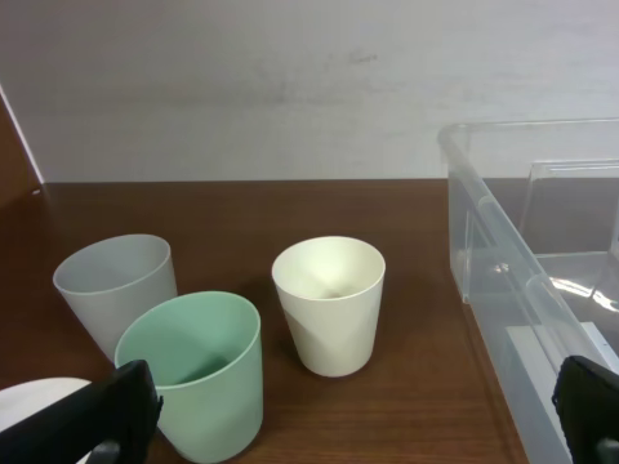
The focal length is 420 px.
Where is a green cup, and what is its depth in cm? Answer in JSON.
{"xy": [195, 337], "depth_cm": 27.7}
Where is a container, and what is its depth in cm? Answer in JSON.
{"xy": [610, 210], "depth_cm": 41.6}
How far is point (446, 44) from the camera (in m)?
0.538
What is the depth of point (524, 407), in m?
0.250
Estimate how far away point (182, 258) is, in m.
0.467
